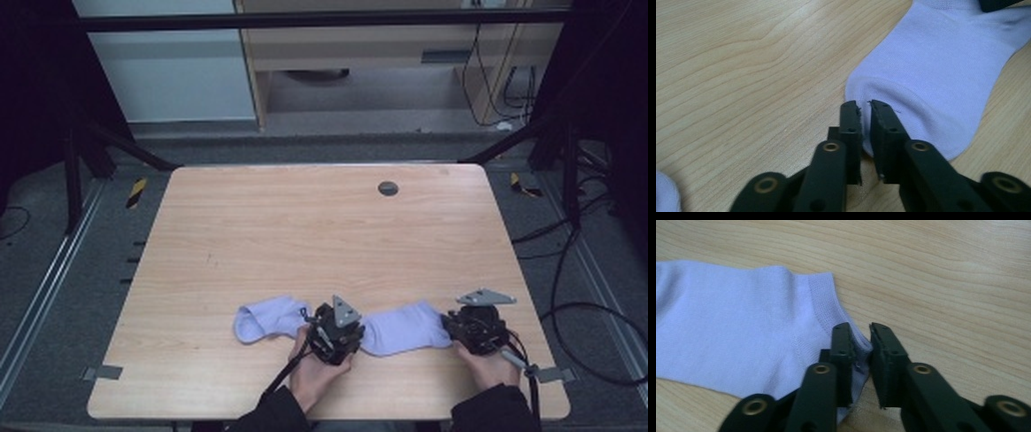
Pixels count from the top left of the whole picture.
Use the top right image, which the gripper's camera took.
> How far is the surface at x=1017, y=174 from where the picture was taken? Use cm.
10.6
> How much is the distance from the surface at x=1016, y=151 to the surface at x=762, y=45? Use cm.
17.8
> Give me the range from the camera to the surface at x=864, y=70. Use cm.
12.0
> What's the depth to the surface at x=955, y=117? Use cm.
10.2
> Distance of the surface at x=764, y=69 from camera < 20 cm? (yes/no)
Yes.
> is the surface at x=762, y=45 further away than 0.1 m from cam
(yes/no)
Yes.
